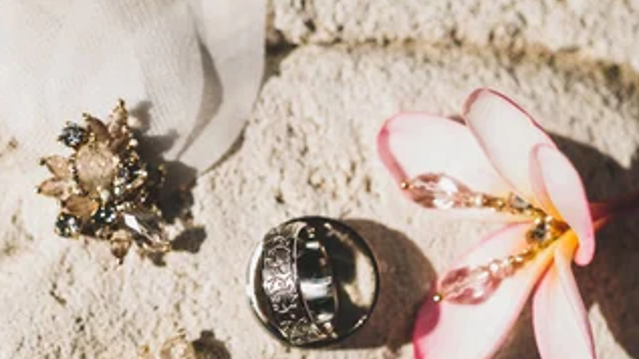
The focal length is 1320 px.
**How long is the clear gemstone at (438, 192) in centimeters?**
1.1 cm

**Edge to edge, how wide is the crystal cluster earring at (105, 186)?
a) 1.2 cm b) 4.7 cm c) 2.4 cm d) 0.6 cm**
c

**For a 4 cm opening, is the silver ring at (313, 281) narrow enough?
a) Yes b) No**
a

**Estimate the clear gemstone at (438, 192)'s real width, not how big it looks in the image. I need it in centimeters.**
0.6 cm

